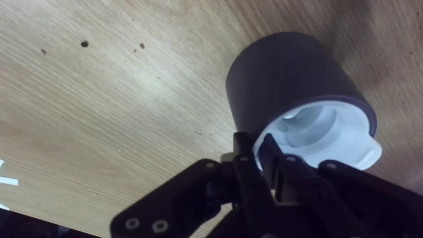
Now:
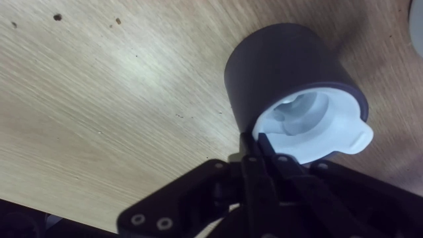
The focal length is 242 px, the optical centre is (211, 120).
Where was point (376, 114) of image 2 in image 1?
[396, 128]
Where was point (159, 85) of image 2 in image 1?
[179, 104]
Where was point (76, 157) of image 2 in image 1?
[95, 173]
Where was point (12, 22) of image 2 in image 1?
[41, 50]
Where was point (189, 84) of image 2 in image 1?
[209, 102]
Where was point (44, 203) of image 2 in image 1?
[62, 218]
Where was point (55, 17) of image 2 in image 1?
[82, 44]
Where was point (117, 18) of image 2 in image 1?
[141, 43]
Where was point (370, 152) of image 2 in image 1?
[390, 164]
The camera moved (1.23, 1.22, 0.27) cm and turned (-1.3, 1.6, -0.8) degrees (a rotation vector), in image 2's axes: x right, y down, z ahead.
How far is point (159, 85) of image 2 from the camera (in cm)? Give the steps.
Match in image 1: (179, 104)
Lens distortion: small
With the camera's turn undone = (179, 104) rotated by (1.3, -1.6, 0.8) degrees = (172, 98)
Disparity in x = 172 - 159 = 13 px
Pixels from centre = 172 - 211 = -39 px
Depth = (focal length · move right - pixels from centre · move ahead) / disparity = (242 · 1.23 - (-39) · 0.27) / 13 = (297.66 - (-10.53)) / 13 = 308.19 / 13 = 23.7 cm
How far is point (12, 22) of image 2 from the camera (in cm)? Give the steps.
Match in image 1: (41, 50)
Lens distortion: small
With the camera's turn undone = (41, 50) rotated by (1.3, -1.6, 0.8) degrees = (31, 40)
Disparity in x = 31 - 12 = 19 px
Pixels from centre = 31 - 211 = -180 px
Depth = (focal length · move right - pixels from centre · move ahead) / disparity = (242 · 1.23 - (-180) · 0.27) / 19 = (297.66 - (-48.6)) / 19 = 346.26 / 19 = 18.2 cm
